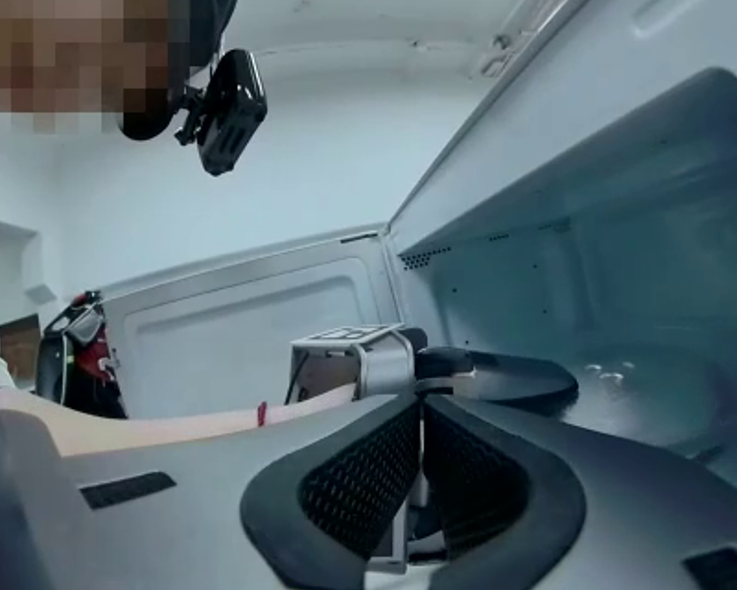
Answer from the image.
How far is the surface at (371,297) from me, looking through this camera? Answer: around 28.6 cm
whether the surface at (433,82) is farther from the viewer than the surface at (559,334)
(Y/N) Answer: Y
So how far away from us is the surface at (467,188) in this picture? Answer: around 11.0 cm
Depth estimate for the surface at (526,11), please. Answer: around 158.6 cm
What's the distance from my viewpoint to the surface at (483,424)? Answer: around 8.0 cm
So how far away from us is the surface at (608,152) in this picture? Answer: around 5.3 cm
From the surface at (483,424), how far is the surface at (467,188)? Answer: around 9.3 cm
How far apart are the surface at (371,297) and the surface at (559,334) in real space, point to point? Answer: around 25.7 cm
